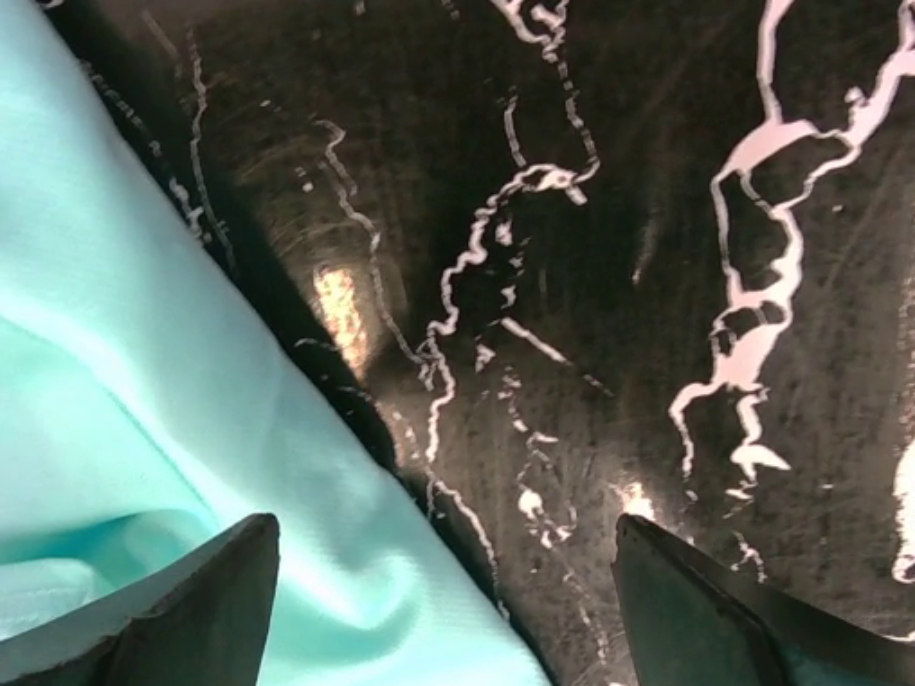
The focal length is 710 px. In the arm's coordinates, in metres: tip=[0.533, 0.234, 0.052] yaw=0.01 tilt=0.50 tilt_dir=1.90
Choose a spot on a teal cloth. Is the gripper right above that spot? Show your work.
Teal cloth: at (85, 406)
Where the gripper would land: (467, 455)
Gap right in the image ≈ -0.094 m
Gap up in the image ≈ 0.016 m
Image right, in the arm's axes = (cos(yaw), sin(yaw)) = (cos(0.01), sin(0.01)) = (1.000, 0.010)
Image up, in the arm's axes = (-sin(yaw), cos(yaw)) = (-0.010, 1.000)
Move = gap right × image right + gap up × image up = -0.094 × (1.000, 0.010) + 0.016 × (-0.010, 1.000) = (-0.094, 0.015) m
Goal = tip + move = (0.533, 0.234) + (-0.094, 0.015) = (0.439, 0.249) m
Distance to move = √((-0.094)² + 0.015²) = 0.095 m
Lined up (within 0.02 m)? 0.095 ≥ 0.02, so no
